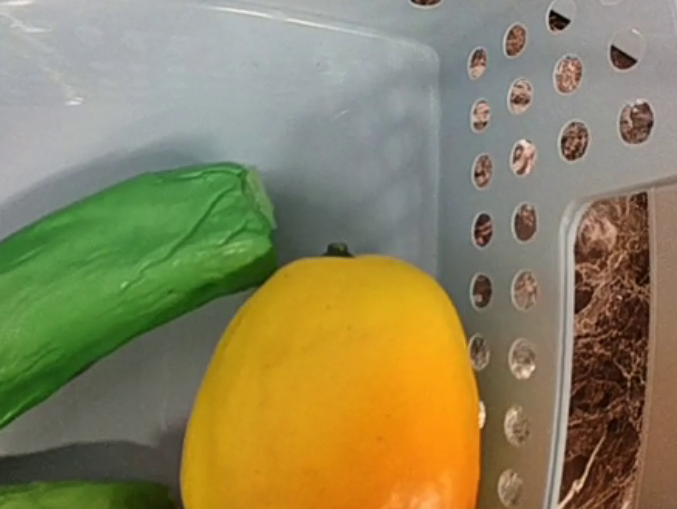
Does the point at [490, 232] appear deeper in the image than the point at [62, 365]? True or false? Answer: True.
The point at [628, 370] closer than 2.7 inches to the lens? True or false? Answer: False.
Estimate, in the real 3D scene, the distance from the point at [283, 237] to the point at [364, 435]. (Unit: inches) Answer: 2.4 inches.
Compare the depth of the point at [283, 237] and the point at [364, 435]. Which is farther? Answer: The point at [283, 237].
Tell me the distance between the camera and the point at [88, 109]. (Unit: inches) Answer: 4.5 inches.
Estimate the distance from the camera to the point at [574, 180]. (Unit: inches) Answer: 3.8 inches.
